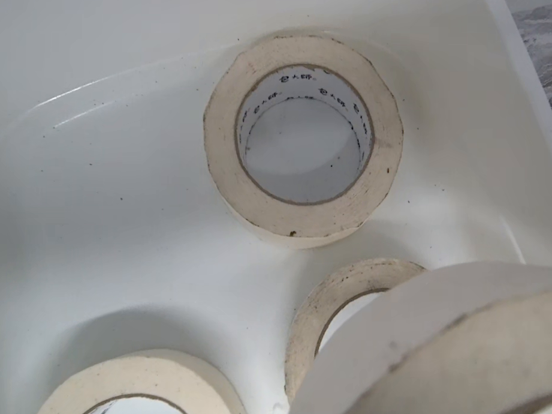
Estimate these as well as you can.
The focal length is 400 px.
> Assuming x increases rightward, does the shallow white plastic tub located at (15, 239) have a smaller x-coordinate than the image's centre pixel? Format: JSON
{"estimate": "yes"}
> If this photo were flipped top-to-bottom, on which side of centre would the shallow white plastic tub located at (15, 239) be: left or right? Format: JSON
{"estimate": "left"}
